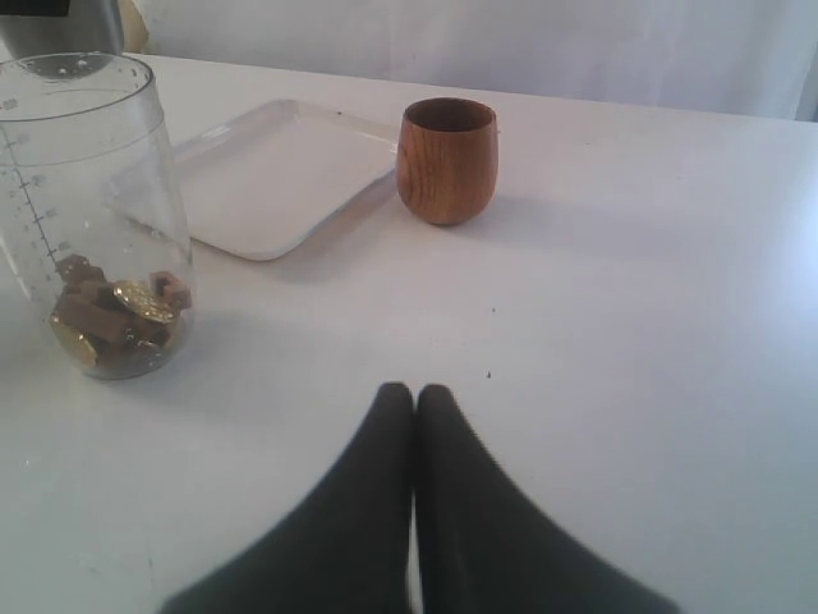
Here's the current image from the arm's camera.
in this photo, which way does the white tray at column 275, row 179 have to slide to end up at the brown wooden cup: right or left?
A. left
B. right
B
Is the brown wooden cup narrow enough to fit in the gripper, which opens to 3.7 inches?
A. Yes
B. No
A
